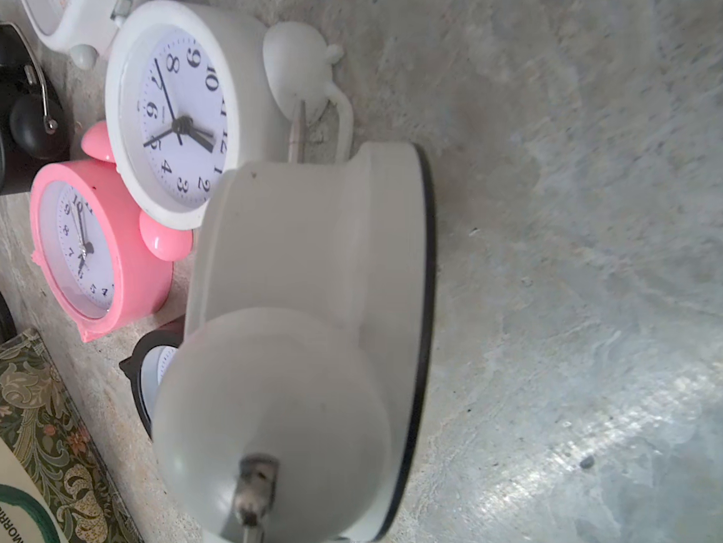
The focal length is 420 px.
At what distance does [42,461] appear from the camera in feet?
1.066

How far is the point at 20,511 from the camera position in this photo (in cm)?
28.2

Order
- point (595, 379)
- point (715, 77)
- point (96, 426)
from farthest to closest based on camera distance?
point (96, 426)
point (595, 379)
point (715, 77)

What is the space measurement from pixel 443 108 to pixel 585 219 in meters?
0.060

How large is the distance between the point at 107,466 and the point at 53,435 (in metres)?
0.066

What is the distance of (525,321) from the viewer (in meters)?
0.181

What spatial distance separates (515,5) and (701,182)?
7.3 cm

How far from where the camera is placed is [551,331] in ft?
0.583

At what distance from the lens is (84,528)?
0.332m

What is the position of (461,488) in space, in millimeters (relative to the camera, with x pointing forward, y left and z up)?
(208, -45, -97)

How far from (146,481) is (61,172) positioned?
277mm

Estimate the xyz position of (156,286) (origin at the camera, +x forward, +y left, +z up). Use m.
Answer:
(0.254, 0.134, -0.009)

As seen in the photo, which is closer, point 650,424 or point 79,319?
point 650,424

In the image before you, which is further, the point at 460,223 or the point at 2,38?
the point at 2,38

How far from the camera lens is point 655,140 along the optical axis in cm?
15.5

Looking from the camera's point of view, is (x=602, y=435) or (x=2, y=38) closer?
(x=602, y=435)

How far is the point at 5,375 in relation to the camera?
0.337 metres

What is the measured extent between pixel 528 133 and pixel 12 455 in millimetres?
439

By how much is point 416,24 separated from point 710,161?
0.317 feet

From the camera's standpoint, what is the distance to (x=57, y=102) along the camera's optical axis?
263 millimetres

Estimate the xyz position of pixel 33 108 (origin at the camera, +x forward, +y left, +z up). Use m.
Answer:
(0.241, 0.211, 0.101)

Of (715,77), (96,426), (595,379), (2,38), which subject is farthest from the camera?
(96,426)

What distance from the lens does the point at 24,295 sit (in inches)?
14.77
